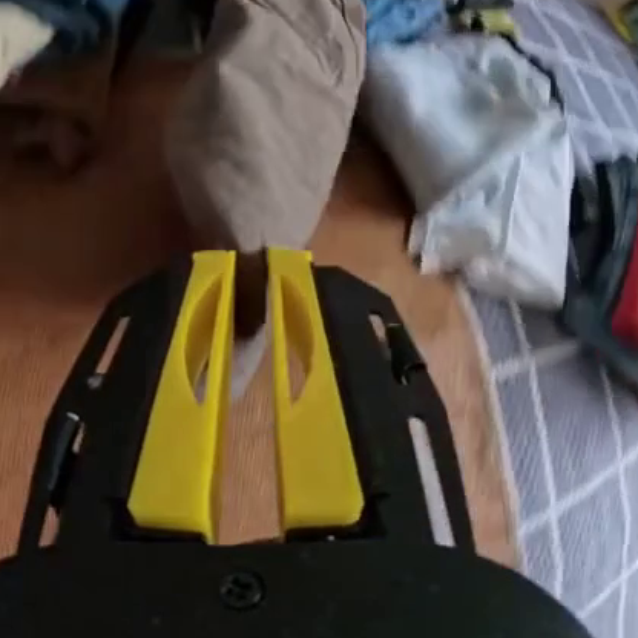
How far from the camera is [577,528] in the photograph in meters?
0.643

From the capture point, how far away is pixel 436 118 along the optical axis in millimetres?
558

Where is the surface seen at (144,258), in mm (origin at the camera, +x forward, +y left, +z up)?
(457, 195, 66)

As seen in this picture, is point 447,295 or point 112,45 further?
point 447,295

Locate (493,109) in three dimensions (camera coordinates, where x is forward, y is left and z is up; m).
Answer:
(0.607, -0.283, 0.321)

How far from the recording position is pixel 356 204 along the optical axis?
60.0 cm

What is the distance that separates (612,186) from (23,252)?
104.1 centimetres

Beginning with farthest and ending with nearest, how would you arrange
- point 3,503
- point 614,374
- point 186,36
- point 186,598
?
point 614,374 > point 186,36 > point 3,503 > point 186,598

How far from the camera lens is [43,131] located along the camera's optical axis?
0.408 metres

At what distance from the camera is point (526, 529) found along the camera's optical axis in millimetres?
600

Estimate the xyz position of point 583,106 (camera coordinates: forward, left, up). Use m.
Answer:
(0.991, -0.752, 0.558)

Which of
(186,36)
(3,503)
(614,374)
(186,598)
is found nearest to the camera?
(186,598)

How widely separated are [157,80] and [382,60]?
0.325m

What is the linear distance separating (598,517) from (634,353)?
300 mm

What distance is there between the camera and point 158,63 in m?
0.514

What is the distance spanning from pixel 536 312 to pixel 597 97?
0.880m

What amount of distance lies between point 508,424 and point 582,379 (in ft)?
0.680

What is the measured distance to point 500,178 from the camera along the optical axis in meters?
0.626

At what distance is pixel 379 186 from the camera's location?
0.622 m

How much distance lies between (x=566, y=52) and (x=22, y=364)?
5.070ft

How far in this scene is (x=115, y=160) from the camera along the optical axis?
46.6 centimetres

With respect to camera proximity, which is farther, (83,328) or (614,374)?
(614,374)

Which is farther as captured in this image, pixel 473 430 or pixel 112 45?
pixel 473 430
